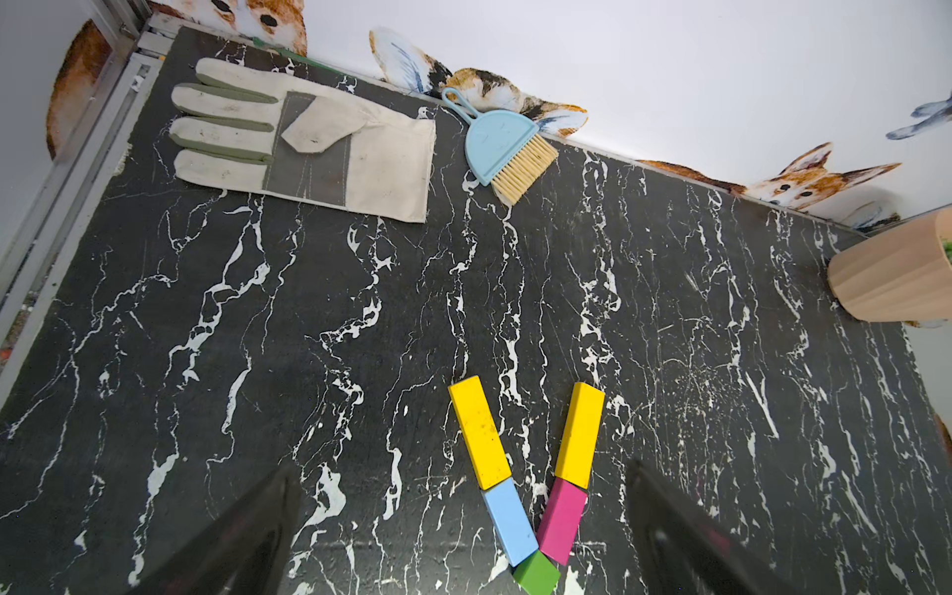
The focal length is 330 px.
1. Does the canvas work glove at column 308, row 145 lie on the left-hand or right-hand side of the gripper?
left
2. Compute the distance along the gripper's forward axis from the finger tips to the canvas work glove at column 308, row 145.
30.9 centimeters
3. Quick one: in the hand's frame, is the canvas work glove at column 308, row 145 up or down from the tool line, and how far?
up: 5.8 centimeters
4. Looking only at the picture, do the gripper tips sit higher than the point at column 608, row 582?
yes
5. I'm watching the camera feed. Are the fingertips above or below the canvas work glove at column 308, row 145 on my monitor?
below
